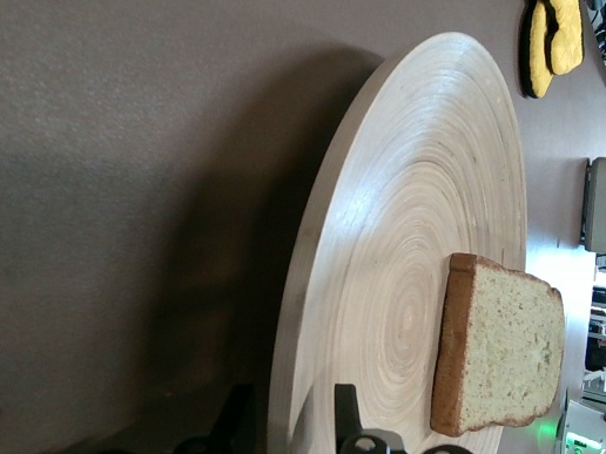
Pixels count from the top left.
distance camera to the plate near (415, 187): 9.6 inches
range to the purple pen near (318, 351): not found
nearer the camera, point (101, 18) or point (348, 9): point (101, 18)
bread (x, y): (509, 351)
